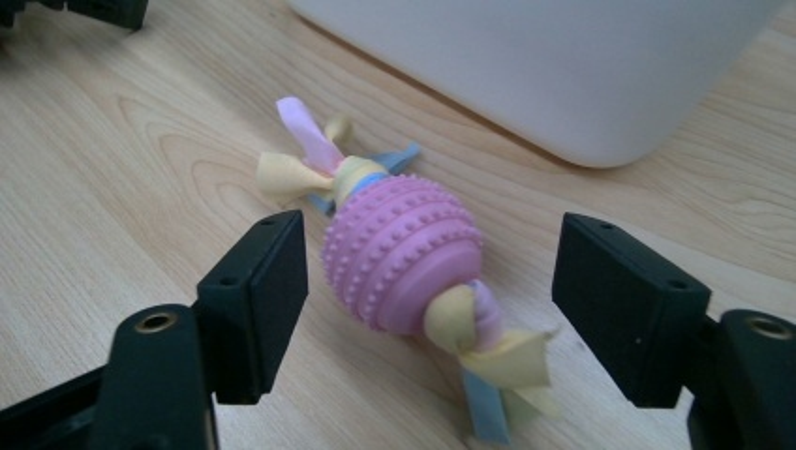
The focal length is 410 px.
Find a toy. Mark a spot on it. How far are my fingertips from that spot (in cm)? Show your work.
Where the fingertips would meet: at (429, 248), depth ~ 11.2 cm
Toy: at (402, 242), depth ~ 12.3 cm
Forward = object depth - fingertip depth = 12.3 - 11.2 = 1.1 cm
Right of the fingertips ~ -0.7 cm
Down from the fingertips ~ -0.1 cm
Total distance = sqrt(forward**2 + right**2 + down**2) = sqrt(1.1**2 + (-0.7)**2 + (-0.1)**2) = 1.3 cm
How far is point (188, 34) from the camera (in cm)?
26.2
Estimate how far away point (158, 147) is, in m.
0.218
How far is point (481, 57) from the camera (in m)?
0.185
